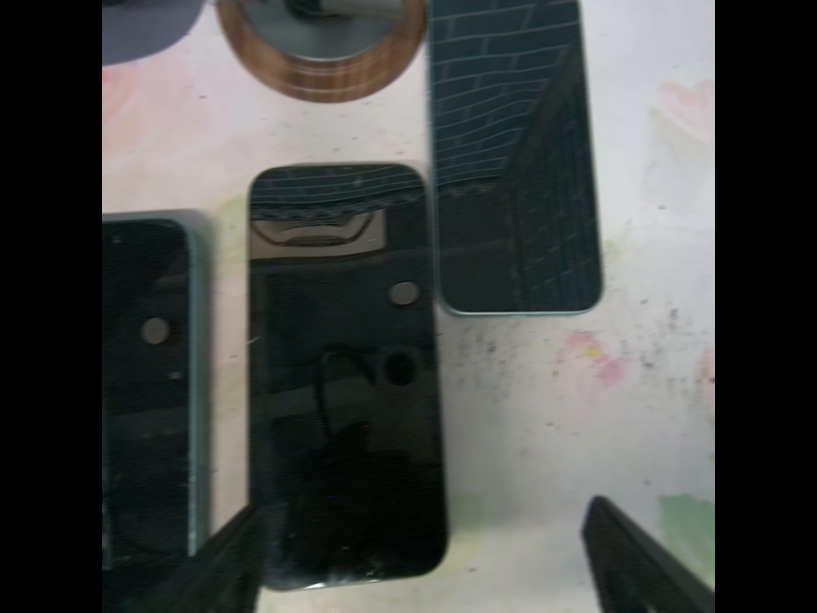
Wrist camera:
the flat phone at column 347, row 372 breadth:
7cm
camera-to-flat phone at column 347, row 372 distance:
13cm
